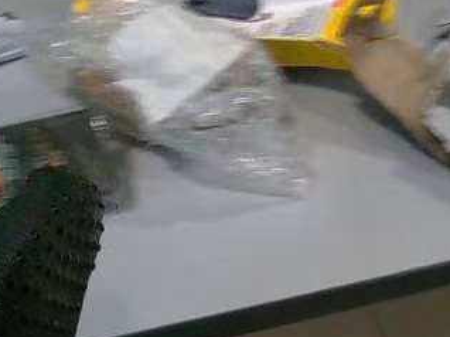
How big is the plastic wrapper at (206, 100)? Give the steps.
Real size: about 13.3 cm
Edges: (91, 13), (307, 177)
Apparent size = sqrt((307 - 91)^2 + (177 - 13)^2) = 271 px
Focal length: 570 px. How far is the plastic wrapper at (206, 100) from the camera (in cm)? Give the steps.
Depth = focal length * real size / apparent size = 570 * 13.3 / 271 = 28.0 cm
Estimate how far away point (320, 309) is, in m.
0.23
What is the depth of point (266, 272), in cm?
23.2
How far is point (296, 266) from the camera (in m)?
0.23
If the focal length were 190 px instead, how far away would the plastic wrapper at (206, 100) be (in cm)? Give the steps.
Depth = focal length * real size / apparent size = 190 * 13.3 / 271 = 9.3 cm
